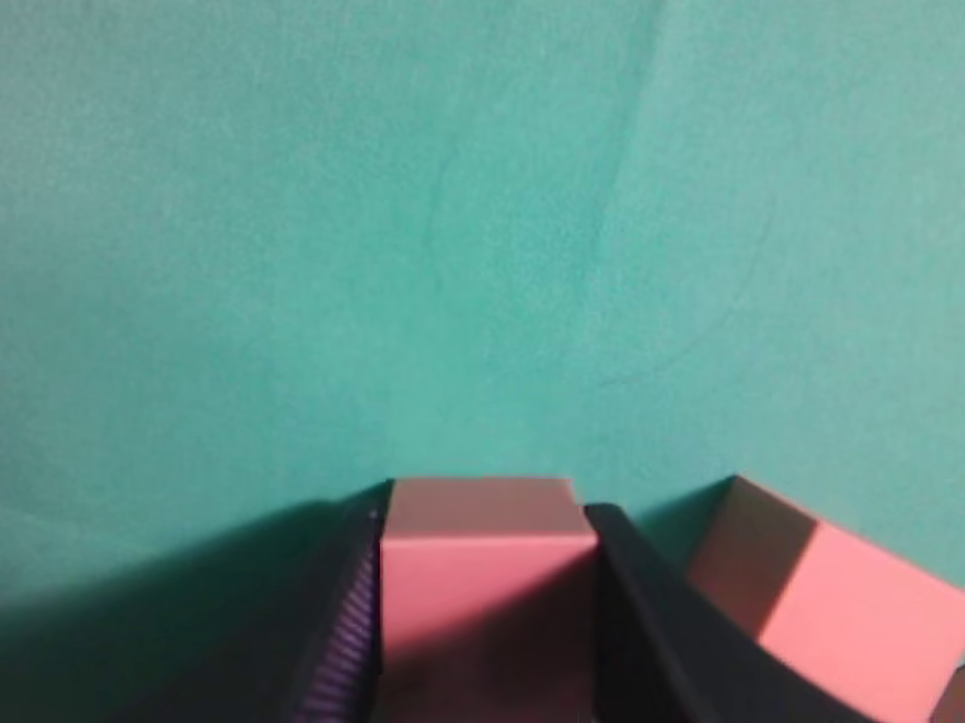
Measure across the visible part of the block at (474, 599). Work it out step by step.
Actual span ≈ 2.9 cm
Edges: (382, 598), (592, 602)
Span in the image = √((592 − 382)² + (602 − 598)²) = 210 px
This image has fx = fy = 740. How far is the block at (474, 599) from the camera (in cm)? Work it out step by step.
Depth = focal length × actual span / span in the image = 740 × 2.9 / 210 = 10.2 cm
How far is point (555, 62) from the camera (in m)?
0.131
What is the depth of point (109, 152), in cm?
12.7
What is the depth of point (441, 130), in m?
0.130
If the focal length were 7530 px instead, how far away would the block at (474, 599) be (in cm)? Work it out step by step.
Depth = focal length × actual span / span in the image = 7530 × 2.9 / 210 = 104.0 cm
